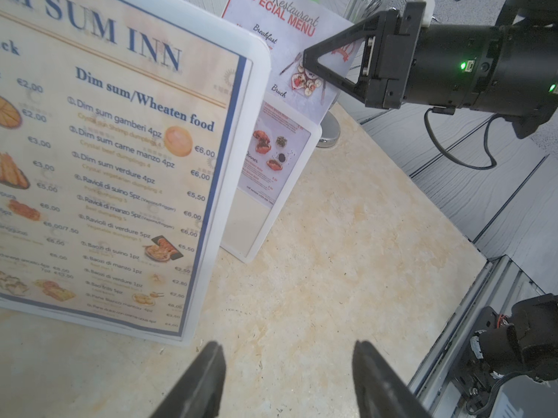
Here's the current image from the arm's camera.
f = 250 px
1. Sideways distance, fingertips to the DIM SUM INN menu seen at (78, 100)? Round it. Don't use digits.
Twelve centimetres left.
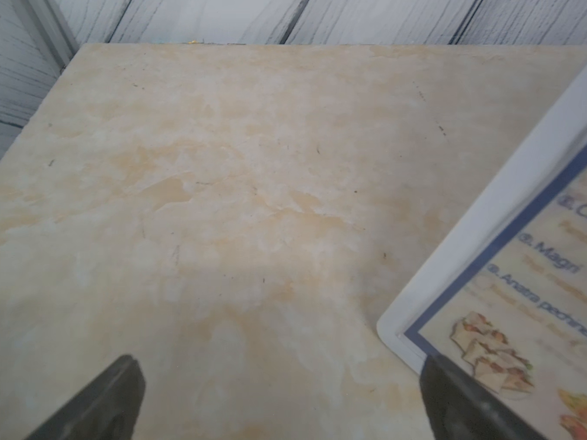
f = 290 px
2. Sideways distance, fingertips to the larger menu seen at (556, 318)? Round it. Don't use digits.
Ten centimetres right.
